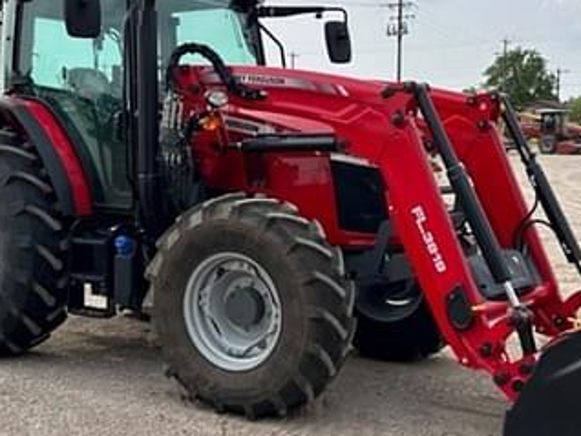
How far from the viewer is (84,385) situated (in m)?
5.39

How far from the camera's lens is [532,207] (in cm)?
510

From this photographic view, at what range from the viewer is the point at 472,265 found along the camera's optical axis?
457 cm

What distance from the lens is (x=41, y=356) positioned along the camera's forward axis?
237 inches

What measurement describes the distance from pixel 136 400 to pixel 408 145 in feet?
6.73

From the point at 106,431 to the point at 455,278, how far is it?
1.87m

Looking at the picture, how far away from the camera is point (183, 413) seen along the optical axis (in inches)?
190

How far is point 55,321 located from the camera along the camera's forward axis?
5.80m

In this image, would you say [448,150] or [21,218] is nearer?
[448,150]

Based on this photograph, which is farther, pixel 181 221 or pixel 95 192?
pixel 95 192

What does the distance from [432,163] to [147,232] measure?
1.82 meters

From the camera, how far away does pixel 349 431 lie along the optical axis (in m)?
4.57

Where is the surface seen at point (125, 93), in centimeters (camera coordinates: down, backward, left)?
(-73, -548, 98)

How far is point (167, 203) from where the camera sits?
17.9 feet

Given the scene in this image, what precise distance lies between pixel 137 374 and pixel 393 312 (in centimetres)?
160

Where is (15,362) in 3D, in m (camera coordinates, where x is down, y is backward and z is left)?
(0.91, -5.86, 1.74)

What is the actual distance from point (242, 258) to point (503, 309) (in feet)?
4.32

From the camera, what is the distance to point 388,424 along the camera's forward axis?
470 cm

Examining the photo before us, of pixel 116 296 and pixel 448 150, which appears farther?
pixel 116 296

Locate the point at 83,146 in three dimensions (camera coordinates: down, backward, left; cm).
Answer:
(-44, -578, 129)

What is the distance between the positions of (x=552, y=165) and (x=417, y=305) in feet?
104
